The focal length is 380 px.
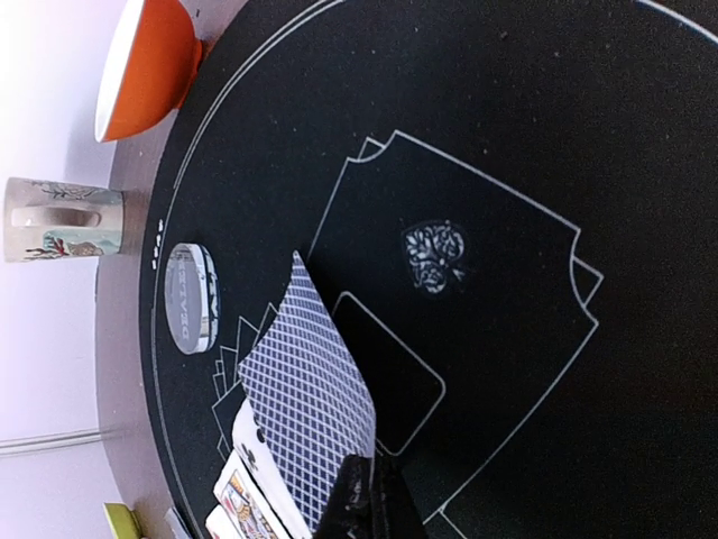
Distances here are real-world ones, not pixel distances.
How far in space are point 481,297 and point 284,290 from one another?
7.8 cm

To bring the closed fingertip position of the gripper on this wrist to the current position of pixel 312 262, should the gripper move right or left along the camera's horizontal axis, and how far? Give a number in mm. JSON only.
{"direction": "left", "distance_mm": 19}

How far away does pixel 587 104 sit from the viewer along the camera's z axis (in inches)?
2.68

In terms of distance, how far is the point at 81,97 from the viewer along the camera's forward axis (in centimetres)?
35.5

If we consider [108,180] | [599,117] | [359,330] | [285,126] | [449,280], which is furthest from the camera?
[108,180]

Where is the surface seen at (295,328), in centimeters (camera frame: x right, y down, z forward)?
(-2.2, 2.0, 12.2)

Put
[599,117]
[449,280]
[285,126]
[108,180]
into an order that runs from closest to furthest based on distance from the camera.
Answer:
[599,117], [449,280], [285,126], [108,180]

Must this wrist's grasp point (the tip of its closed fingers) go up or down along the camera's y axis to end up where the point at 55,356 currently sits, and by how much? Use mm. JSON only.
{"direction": "down", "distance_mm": 117}

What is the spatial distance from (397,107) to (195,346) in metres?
0.154

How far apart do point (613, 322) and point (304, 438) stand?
0.092 m

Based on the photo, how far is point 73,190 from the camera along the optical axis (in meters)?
0.316

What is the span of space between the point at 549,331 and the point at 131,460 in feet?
1.873

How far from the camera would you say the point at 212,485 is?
8.03 inches

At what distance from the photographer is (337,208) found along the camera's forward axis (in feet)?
0.395

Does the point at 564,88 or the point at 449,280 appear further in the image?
the point at 449,280

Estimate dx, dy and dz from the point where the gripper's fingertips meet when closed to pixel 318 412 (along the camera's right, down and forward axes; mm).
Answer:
(-16, -10, 18)

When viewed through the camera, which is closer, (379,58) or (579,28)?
(579,28)

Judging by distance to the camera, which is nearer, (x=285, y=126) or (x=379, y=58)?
(x=379, y=58)

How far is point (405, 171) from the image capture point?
102 millimetres

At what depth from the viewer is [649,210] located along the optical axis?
0.061 m

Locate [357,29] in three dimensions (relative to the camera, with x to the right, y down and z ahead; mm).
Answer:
(-2, -81, 114)

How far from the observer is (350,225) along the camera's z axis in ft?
0.383

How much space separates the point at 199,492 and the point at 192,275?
16.5 cm

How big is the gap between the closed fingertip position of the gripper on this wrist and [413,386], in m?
0.026

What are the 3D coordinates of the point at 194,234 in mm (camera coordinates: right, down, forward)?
(-96, -18, 201)

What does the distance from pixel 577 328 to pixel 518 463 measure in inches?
1.42

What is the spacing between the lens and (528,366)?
79 millimetres
